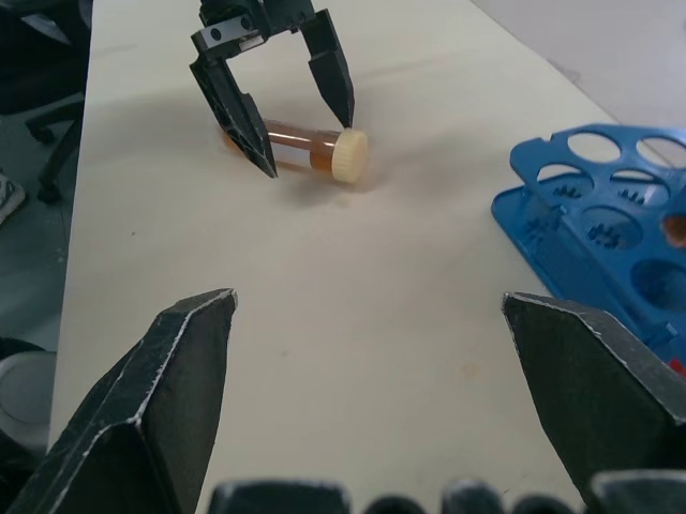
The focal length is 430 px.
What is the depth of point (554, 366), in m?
0.080
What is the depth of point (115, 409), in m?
0.057
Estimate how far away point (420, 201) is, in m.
0.274
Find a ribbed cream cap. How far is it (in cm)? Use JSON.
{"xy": [351, 152], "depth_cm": 26.3}
